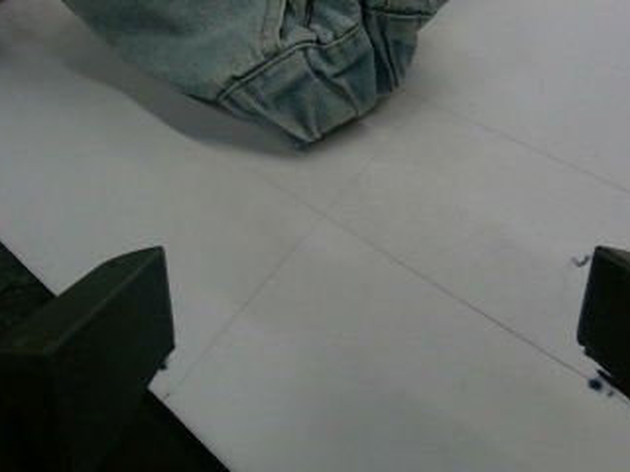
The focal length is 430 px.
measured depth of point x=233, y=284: 20.0 centimetres
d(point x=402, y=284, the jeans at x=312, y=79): 10.6 centimetres
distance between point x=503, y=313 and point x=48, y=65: 32.3 centimetres
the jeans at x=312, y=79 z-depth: 20.5 centimetres
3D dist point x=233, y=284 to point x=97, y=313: 13.2 centimetres
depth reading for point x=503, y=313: 17.7 centimetres
